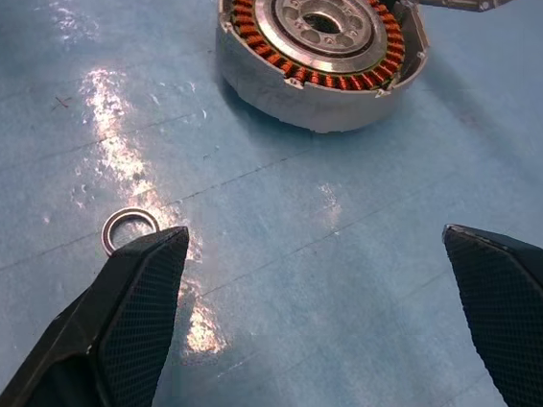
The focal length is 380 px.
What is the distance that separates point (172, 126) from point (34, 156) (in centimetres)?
5.4

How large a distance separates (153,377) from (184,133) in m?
0.107

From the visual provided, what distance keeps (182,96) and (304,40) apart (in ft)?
0.194

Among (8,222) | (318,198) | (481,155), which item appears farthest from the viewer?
(481,155)

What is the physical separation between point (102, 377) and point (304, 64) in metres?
0.132

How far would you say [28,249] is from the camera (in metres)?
0.130

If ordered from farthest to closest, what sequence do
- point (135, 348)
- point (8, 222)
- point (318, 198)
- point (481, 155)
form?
point (481, 155) > point (318, 198) > point (8, 222) > point (135, 348)

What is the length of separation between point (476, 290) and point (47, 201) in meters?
0.141

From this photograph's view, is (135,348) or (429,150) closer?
(135,348)

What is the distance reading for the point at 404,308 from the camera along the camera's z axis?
0.154m

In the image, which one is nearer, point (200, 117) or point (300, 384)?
point (300, 384)

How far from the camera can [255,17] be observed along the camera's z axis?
0.525ft

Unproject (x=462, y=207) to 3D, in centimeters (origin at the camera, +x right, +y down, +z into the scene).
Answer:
(9.0, 0.2, 17.6)

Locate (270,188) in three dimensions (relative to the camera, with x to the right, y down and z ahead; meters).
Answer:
(-0.001, -0.006, 0.161)

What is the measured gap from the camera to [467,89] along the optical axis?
213mm

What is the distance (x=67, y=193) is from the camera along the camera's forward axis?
140 millimetres

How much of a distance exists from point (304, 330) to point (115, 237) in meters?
0.079

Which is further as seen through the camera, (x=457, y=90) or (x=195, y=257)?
(x=457, y=90)

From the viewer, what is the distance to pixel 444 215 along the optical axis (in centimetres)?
17.2

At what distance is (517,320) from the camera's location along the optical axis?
72 millimetres

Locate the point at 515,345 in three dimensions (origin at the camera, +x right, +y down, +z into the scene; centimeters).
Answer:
(4.8, 2.8, 7.3)

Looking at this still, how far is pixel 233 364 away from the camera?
133mm

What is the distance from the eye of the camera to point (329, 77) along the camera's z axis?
0.504 ft
